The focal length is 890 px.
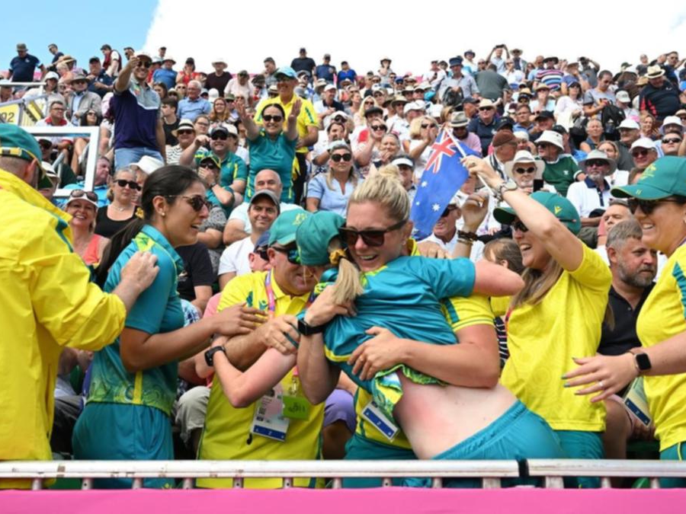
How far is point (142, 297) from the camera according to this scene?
3.74 metres

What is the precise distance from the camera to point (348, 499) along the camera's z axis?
9.05ft

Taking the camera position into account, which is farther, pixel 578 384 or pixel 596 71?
pixel 596 71

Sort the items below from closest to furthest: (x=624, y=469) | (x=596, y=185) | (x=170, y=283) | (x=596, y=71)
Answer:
(x=624, y=469) → (x=170, y=283) → (x=596, y=185) → (x=596, y=71)

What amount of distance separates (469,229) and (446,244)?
1339mm

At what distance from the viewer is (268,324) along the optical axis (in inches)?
146

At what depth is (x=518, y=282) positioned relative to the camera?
3326 millimetres

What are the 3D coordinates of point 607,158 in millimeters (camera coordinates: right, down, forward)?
(3309, -1229, 11237)

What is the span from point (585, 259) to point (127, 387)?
2043 millimetres

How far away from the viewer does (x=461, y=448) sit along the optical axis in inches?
121

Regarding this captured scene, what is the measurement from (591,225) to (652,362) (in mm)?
6781

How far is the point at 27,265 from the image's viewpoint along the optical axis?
3.10 m

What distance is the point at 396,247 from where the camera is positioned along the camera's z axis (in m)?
3.37

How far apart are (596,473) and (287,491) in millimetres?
983

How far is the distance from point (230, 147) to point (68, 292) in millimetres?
8677

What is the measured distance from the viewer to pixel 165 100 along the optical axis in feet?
51.1

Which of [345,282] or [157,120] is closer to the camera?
[345,282]

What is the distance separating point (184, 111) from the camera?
54.4ft

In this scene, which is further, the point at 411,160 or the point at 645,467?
the point at 411,160

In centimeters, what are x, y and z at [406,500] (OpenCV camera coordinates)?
(20, 75, 276)

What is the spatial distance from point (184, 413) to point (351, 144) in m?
10.1

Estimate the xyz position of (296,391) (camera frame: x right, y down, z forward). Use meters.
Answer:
(-0.21, 0.61, 4.08)

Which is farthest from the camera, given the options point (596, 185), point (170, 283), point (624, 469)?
point (596, 185)
